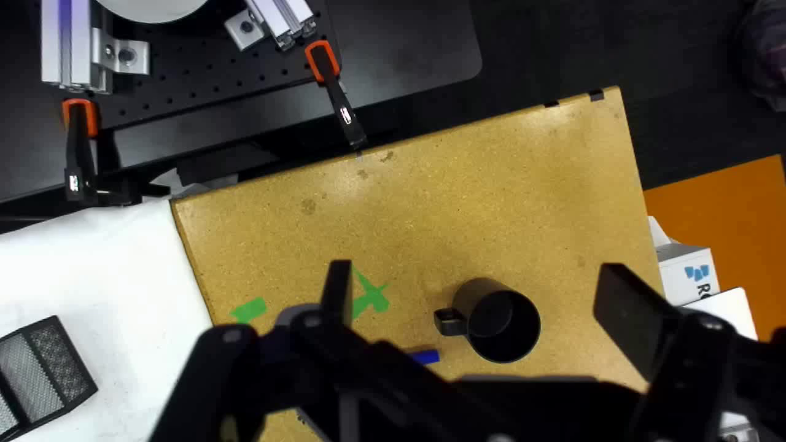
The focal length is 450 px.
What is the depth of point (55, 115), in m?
0.510
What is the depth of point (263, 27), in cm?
49.2
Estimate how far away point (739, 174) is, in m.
1.296
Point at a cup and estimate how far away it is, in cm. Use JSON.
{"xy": [492, 317], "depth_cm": 55.7}
